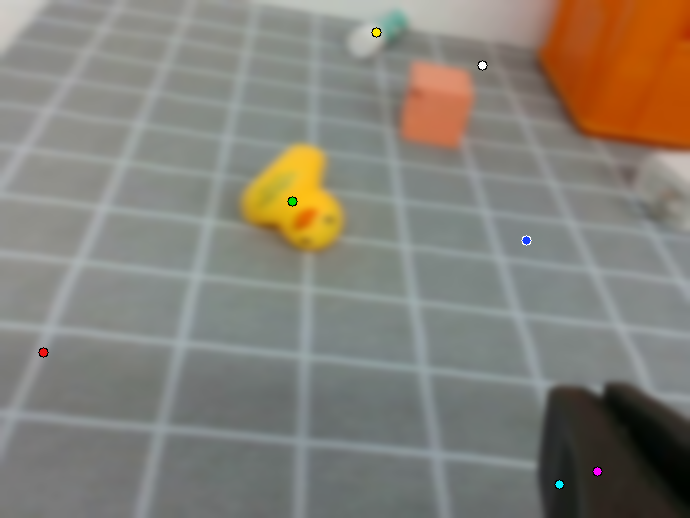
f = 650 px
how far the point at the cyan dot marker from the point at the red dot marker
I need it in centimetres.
~19.8 centimetres.
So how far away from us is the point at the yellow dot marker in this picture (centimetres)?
~47.9 centimetres.
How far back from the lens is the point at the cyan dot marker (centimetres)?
~10.2 centimetres.
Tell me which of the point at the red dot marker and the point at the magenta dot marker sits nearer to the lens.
The point at the magenta dot marker.
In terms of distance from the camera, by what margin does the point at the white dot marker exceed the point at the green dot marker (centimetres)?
~22.0 centimetres.
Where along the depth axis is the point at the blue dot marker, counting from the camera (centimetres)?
~34.0 centimetres.
